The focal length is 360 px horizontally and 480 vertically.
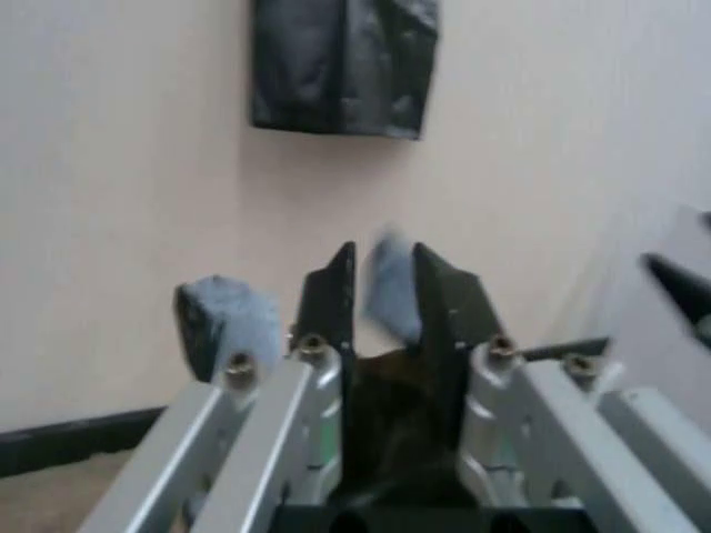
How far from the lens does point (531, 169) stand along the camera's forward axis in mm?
667

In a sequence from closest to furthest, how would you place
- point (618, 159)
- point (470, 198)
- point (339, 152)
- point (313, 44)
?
point (313, 44), point (339, 152), point (470, 198), point (618, 159)

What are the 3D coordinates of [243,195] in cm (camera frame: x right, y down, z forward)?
(-14.2, -7.1, 46.0)

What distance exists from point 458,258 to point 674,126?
602 millimetres

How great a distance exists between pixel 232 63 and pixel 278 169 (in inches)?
4.21

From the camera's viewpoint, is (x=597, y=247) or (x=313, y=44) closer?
(x=313, y=44)

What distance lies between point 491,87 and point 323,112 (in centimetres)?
33.4

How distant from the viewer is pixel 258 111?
0.370 metres

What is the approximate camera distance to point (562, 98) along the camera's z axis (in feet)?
2.082

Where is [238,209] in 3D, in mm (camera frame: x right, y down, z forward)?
(-150, -58, 463)

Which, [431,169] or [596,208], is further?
[596,208]

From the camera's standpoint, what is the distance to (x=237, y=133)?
431mm

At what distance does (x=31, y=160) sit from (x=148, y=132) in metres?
0.109

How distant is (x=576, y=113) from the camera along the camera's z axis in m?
0.664

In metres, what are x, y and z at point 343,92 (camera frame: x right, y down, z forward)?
(-0.011, -0.132, 0.357)

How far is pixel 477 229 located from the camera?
661 mm

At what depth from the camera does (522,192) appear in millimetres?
678

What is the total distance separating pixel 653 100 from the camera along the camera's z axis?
0.749 m

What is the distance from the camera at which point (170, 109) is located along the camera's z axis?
1.286 ft

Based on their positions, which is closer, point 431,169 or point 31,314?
point 31,314

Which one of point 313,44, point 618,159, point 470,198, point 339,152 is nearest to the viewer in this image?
point 313,44

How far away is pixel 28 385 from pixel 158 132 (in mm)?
286

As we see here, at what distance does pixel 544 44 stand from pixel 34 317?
76.3 centimetres
